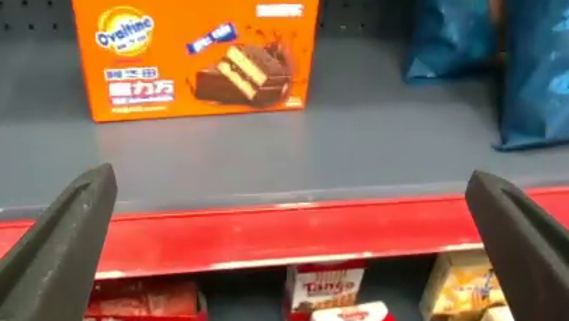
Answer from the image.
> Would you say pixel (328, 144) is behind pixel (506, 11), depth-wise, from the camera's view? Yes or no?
no
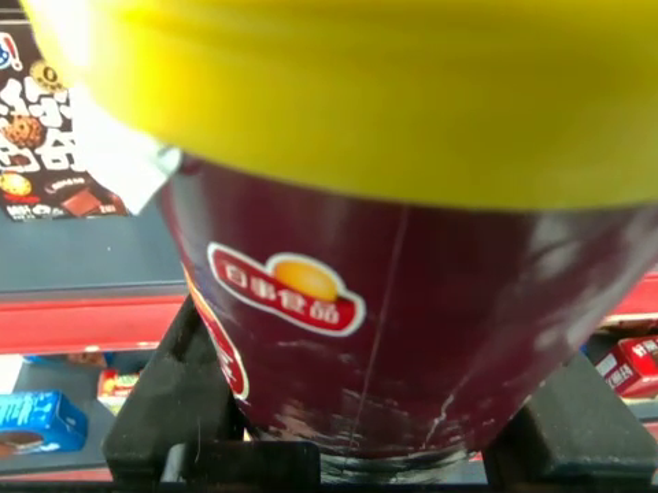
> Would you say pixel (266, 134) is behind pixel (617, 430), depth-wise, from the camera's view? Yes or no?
no
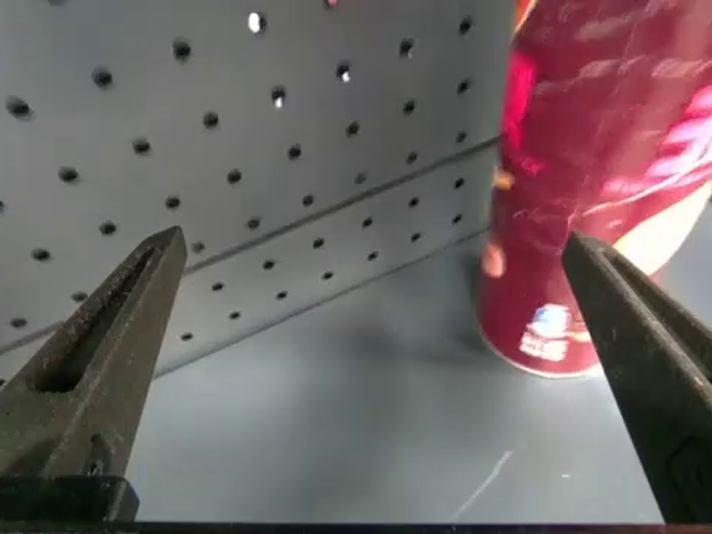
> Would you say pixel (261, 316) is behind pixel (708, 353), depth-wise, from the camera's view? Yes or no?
yes
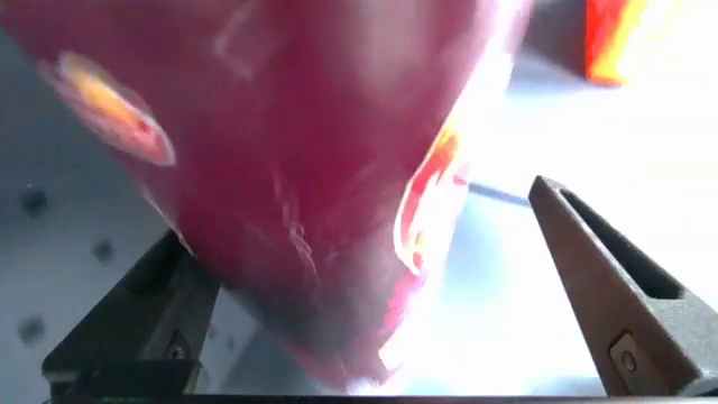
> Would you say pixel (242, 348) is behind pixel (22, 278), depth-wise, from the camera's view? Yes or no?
yes
